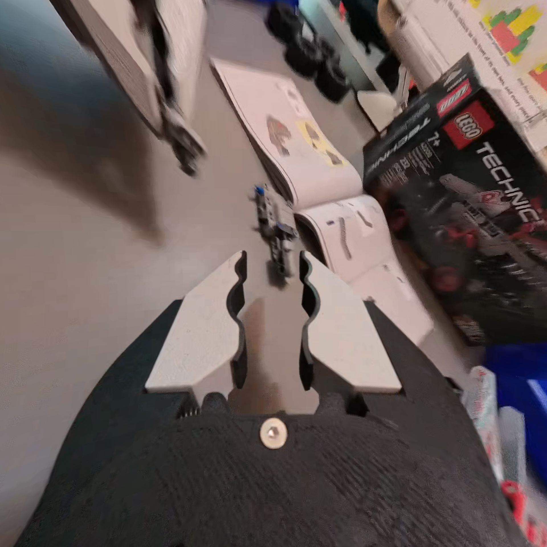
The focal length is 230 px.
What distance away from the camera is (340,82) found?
345 mm

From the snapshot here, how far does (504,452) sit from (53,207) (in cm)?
31.3

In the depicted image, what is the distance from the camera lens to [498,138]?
8.40 inches

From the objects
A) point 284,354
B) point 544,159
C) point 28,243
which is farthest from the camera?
point 544,159

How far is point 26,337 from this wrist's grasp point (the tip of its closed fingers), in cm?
13.8

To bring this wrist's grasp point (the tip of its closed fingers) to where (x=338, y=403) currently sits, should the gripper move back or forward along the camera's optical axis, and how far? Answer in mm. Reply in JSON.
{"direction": "back", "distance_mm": 95}

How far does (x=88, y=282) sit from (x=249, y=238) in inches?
4.55

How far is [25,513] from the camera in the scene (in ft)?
0.319

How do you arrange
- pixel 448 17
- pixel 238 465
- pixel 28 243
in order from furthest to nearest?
pixel 448 17 > pixel 28 243 > pixel 238 465

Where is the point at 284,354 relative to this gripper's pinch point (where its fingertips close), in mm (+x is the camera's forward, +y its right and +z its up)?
(27, 9, -78)

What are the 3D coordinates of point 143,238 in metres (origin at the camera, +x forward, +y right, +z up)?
(0.159, -0.090, 0.024)

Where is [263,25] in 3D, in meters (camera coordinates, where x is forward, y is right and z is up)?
(0.343, -0.015, 0.371)

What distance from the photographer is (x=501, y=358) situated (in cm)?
29.9

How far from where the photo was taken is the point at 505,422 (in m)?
0.156

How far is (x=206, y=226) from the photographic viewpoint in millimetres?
185

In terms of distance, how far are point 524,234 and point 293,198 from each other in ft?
0.755

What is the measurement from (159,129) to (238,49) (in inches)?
10.69

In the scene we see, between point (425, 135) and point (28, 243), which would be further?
point (425, 135)

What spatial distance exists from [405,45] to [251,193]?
316 millimetres

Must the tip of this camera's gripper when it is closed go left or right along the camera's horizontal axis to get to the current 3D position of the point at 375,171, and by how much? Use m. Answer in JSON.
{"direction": "right", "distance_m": 0.136}

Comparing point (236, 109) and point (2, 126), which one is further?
point (236, 109)

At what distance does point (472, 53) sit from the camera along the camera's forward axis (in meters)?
0.290

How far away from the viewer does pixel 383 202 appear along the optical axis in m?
0.309

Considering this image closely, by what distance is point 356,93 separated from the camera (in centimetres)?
42.4

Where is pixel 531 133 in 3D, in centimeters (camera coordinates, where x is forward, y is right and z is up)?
(28.0, 31.5, 17.1)

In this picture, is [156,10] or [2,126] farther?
[2,126]
